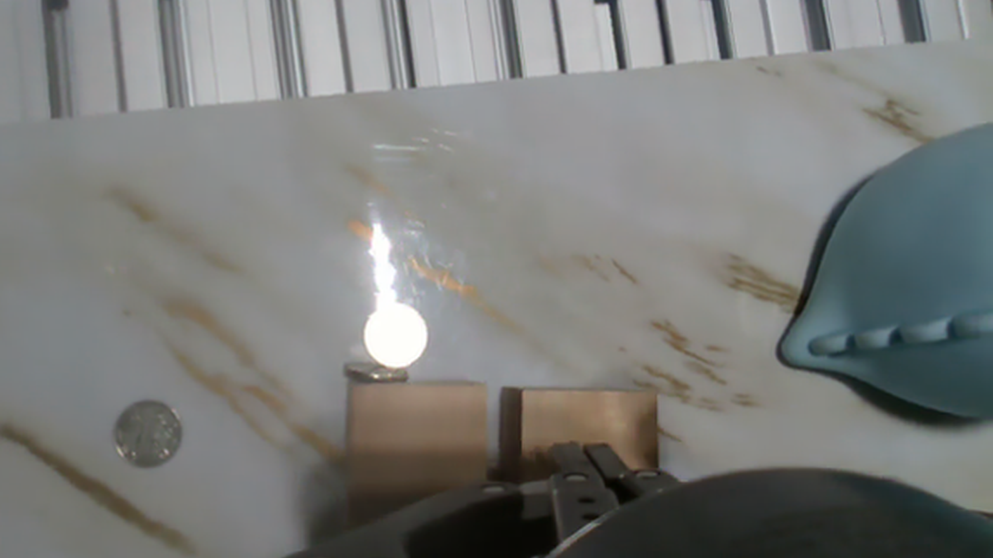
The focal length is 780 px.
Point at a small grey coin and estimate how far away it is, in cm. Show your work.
Pixel: (148, 427)
Edge pixels: (115, 434), (181, 434)
Span in pixels = 181 - 115 = 66 px
Physical span ≈ 2.4 cm
Distance from the camera = focal length · physical span / span in pixels = 780 · 2.4 / 66 = 28.4 cm
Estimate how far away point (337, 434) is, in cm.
30.8
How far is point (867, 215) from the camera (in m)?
0.300
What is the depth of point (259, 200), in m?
0.314
